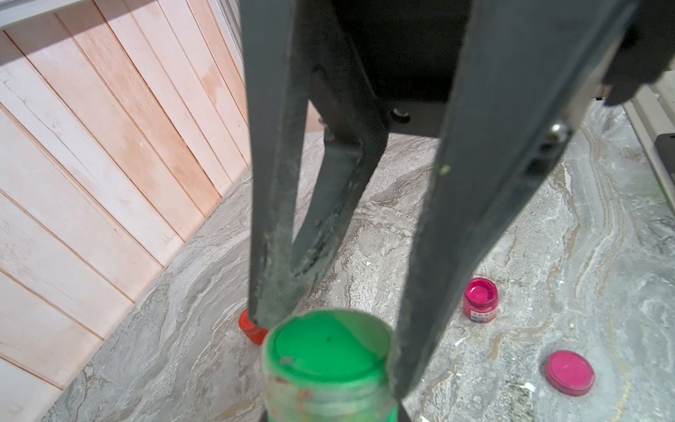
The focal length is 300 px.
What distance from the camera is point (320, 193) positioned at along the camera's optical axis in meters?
0.100

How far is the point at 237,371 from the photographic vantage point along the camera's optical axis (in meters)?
0.349

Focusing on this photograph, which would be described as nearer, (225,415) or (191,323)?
(225,415)

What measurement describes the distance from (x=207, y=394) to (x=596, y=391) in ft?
1.251

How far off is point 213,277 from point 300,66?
0.473 meters

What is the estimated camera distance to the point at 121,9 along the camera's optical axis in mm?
510

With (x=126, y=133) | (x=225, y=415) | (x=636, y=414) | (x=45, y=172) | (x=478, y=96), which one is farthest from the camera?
(x=126, y=133)

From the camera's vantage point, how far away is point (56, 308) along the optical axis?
0.421 meters

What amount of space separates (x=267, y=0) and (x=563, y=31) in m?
0.052

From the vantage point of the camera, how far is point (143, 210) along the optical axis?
0.533 metres

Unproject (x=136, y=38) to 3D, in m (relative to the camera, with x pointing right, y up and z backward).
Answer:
(-0.337, 0.268, -0.530)

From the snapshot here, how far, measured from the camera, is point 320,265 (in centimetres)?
9.4

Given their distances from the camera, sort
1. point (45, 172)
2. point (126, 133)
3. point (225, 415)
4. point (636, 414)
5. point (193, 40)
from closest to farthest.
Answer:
1. point (636, 414)
2. point (225, 415)
3. point (45, 172)
4. point (126, 133)
5. point (193, 40)

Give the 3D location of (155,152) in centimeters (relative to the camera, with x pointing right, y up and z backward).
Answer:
(-32.9, 9.7, -55.5)

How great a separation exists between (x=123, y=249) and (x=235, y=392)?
1.062 ft

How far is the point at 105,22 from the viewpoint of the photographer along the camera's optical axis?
1.610 feet

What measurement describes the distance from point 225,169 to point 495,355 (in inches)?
24.15

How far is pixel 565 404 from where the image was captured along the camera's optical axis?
24.2 centimetres

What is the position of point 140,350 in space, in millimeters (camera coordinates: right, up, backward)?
(-278, -185, -414)

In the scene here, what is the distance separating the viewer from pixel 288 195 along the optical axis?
7.3 centimetres

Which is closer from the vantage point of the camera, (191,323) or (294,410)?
(294,410)

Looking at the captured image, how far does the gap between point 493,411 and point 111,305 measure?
0.552 m

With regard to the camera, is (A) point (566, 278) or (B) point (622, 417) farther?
(A) point (566, 278)
